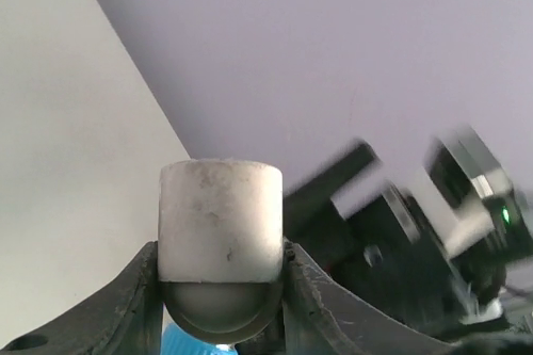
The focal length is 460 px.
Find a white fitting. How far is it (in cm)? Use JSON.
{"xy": [220, 194], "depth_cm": 11.9}
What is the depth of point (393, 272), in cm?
31.1
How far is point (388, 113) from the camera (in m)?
0.76
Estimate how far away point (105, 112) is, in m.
0.71
